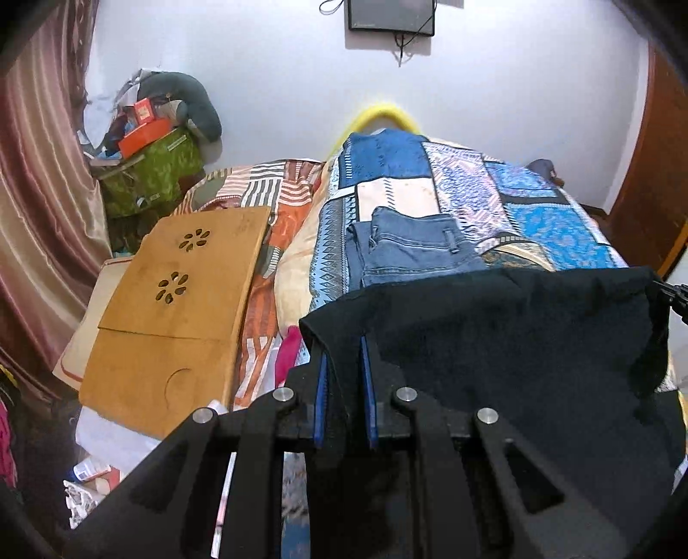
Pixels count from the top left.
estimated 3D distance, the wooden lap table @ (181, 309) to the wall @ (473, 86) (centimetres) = 155.1
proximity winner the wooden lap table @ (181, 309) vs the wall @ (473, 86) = wooden lap table
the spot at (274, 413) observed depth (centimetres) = 6.6
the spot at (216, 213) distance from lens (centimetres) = 57.7
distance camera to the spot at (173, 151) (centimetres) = 94.6
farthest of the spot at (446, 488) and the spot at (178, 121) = spot at (178, 121)
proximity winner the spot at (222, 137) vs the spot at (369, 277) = spot at (369, 277)
